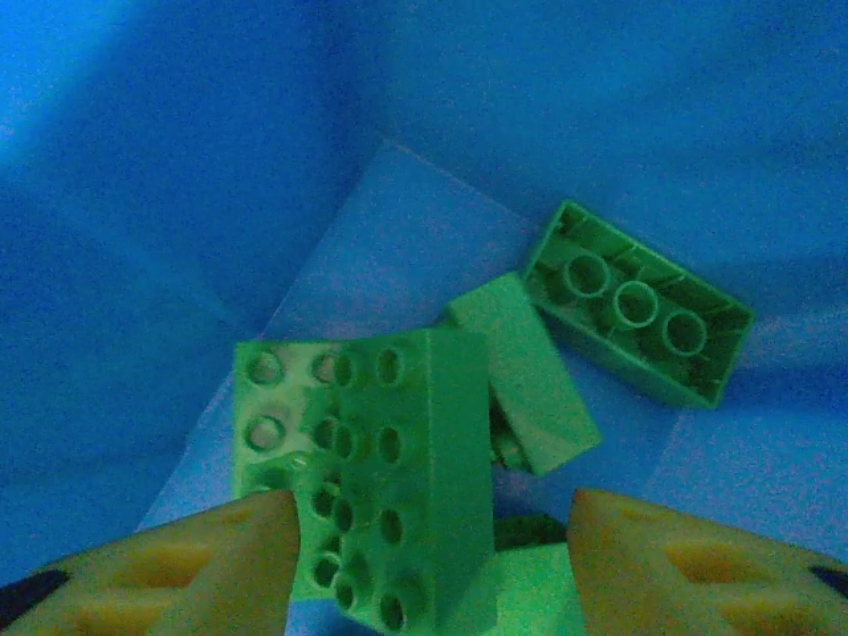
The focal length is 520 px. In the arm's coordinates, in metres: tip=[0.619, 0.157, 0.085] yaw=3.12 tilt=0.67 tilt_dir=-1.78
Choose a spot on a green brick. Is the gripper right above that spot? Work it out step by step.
Green brick: at (379, 464)
Where the gripper would land: (433, 516)
Error right in the image ≈ -0.009 m
Error up in the image ≈ 0.009 m
Image right, in the arm's axes = (cos(yaw), sin(yaw)) = (cos(3.12), sin(3.12)) = (-1.000, 0.022)
Image up, in the arm's axes = (-sin(yaw), cos(yaw)) = (-0.022, -1.000)
Move = error right × image right + error up × image up = -0.009 × (-1.000, 0.022) + 0.009 × (-0.022, -1.000) = (0.009, -0.009) m
Goal = tip + move = (0.619, 0.157) + (0.009, -0.009) = (0.628, 0.148) m
Length of the move = √(0.009² + (-0.009)²) = 0.013 m
Lined up (within 0.02 m)? 0.013 < 0.02, so yes
